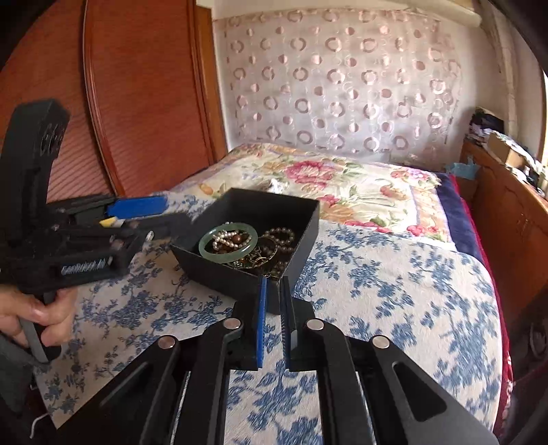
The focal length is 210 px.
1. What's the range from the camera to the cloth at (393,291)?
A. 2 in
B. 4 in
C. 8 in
C. 8 in
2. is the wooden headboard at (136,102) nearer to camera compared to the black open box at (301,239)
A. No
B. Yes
A. No
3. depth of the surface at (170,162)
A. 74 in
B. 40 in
B. 40 in
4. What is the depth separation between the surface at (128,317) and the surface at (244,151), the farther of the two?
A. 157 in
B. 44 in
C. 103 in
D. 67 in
B. 44 in
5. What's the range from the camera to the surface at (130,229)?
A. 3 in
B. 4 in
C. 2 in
B. 4 in
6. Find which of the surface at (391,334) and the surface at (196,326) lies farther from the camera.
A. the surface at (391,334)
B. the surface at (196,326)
B. the surface at (196,326)
